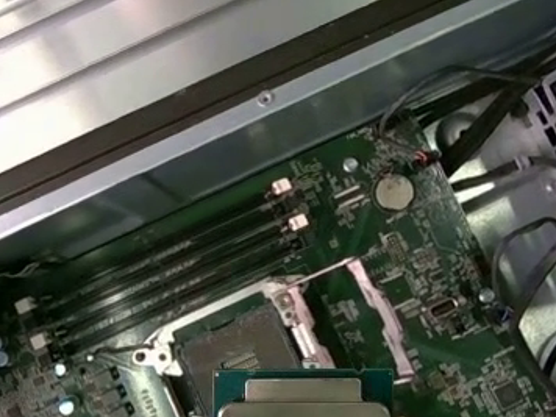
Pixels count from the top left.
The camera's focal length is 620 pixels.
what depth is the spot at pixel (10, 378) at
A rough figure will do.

About 13 inches.

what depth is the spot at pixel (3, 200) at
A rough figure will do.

About 7 inches.

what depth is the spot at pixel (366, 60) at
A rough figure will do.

About 8 inches.

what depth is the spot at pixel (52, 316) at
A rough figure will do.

About 13 inches.

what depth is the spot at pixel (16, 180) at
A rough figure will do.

About 7 inches.

